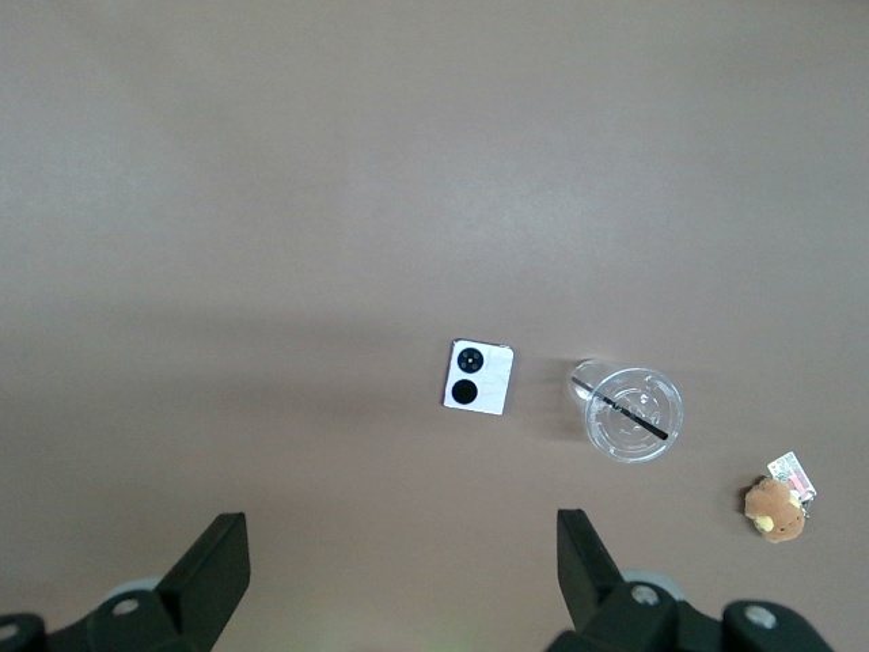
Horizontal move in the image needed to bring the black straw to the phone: left.
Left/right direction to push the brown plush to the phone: left.
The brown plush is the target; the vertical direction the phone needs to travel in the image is down.
